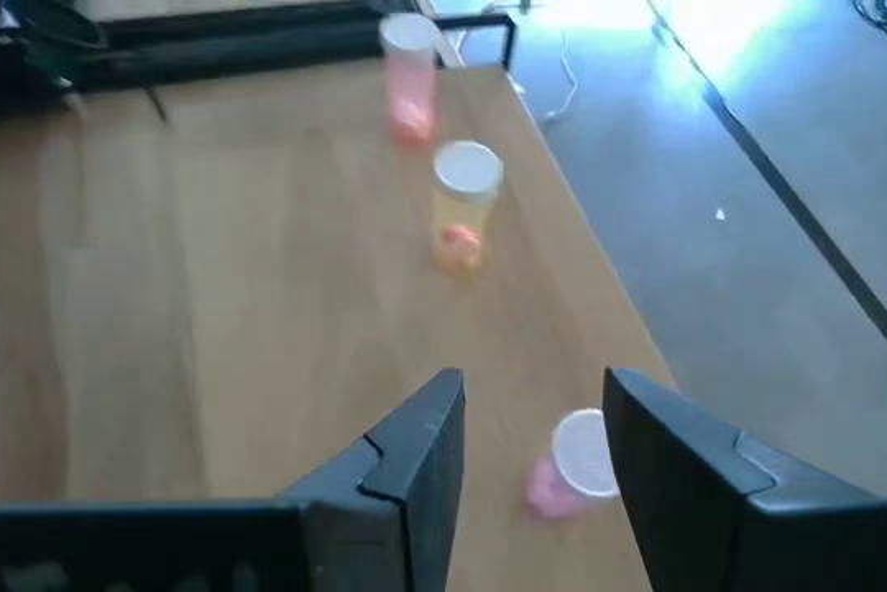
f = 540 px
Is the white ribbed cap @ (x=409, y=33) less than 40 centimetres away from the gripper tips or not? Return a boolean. True
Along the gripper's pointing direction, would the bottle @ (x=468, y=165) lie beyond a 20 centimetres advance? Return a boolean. False
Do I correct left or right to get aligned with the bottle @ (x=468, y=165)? Left
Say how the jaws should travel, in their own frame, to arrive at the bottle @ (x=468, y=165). Left 2.0 centimetres / up 3.1 centimetres / forward 12.0 centimetres
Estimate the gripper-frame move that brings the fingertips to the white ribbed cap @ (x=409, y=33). Left 5.0 centimetres / up 8.4 centimetres / forward 18.1 centimetres
